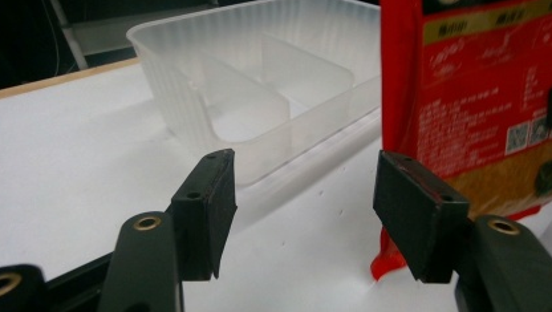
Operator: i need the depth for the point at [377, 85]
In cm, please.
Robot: 28.3 cm
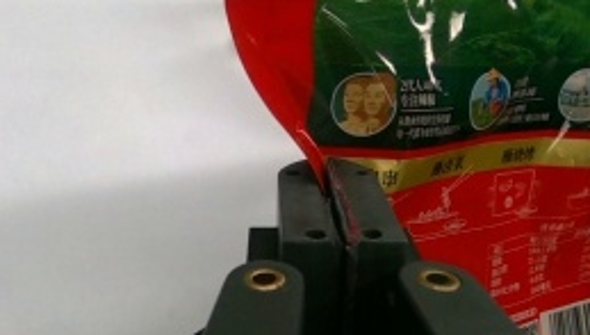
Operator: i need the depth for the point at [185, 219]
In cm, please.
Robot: 23.5 cm
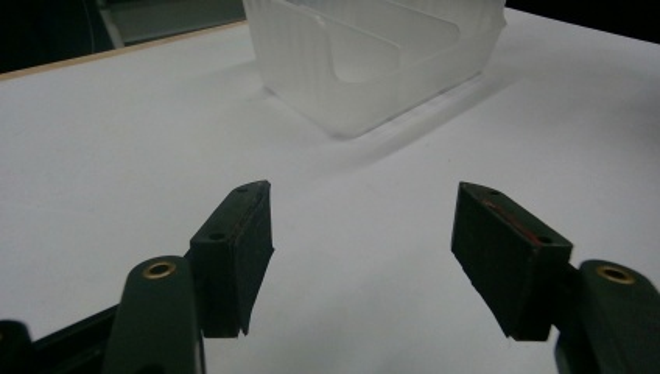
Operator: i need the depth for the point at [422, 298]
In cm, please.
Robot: 17.6 cm
